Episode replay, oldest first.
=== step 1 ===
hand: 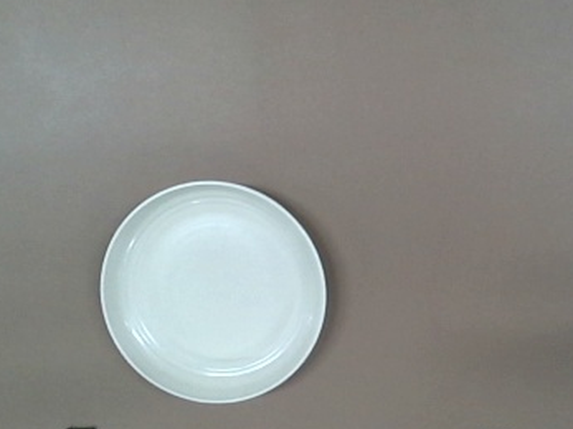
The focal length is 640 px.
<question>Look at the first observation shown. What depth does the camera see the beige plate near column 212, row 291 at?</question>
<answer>approximately 58.3 cm</answer>
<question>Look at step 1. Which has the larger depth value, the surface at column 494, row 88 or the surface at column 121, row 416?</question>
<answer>the surface at column 121, row 416</answer>
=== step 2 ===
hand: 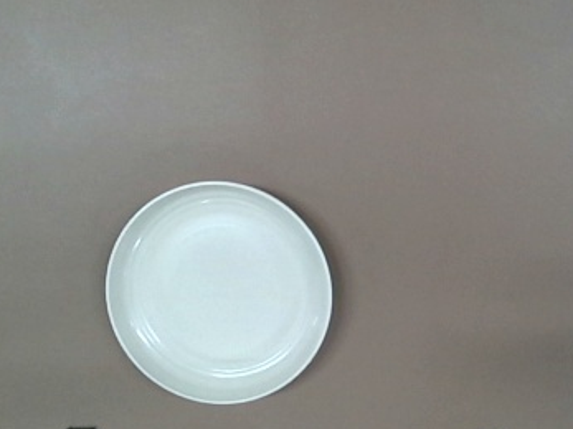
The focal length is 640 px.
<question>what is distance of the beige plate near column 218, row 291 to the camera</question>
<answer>approximately 58.1 cm</answer>
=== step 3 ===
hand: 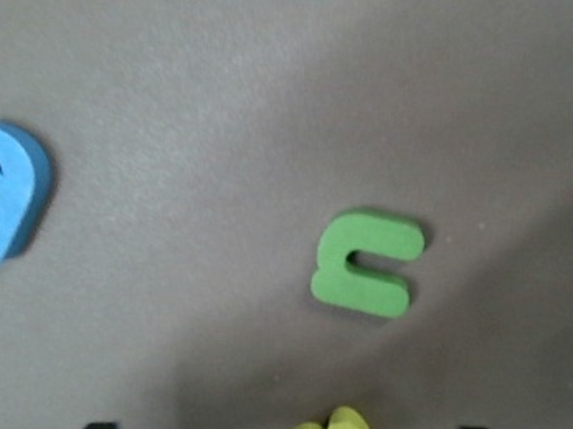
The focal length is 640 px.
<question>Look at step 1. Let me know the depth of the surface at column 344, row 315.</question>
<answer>approximately 57.5 cm</answer>
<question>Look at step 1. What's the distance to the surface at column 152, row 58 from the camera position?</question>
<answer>approximately 56.8 cm</answer>
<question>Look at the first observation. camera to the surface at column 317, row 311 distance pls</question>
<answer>approximately 55.6 cm</answer>
